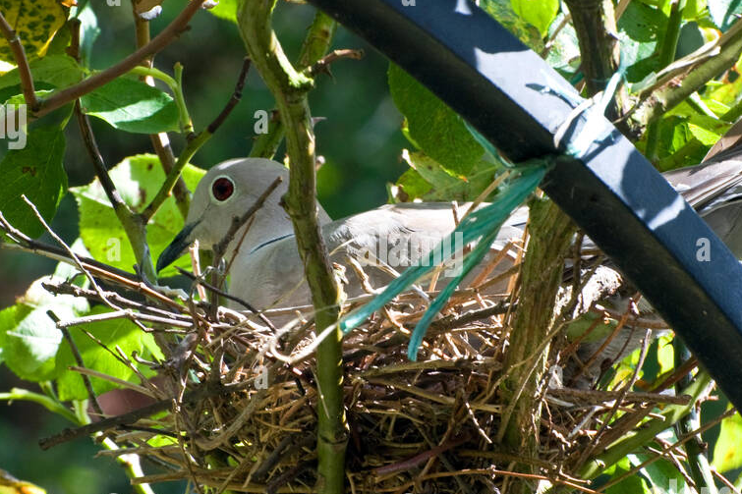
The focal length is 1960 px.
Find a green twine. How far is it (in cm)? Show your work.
Pixel: (460, 238)
Opposite edges: (345, 333), (551, 156)
Size in the image = √((551 - 345)² + (333 - 156)²) = 272 px
True size ≈ 7.8 cm
Distance from the camera = focal length × true size / size in the image = 1960 × 7.8 / 272 = 56.2 cm
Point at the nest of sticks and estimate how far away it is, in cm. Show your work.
Pixel: (393, 445)
Opposite edges: (102, 429), (664, 404)
Size in the image = √((664 - 102)² + (429 - 404)²) = 563 px
True size ≈ 20.1 cm
Distance from the camera = focal length × true size / size in the image = 1960 × 20.1 / 563 = 70.0 cm
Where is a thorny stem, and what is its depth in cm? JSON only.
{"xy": [324, 316], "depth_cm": 62.4}
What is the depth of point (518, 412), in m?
0.669
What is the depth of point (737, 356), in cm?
58.4
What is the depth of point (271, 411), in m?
0.694
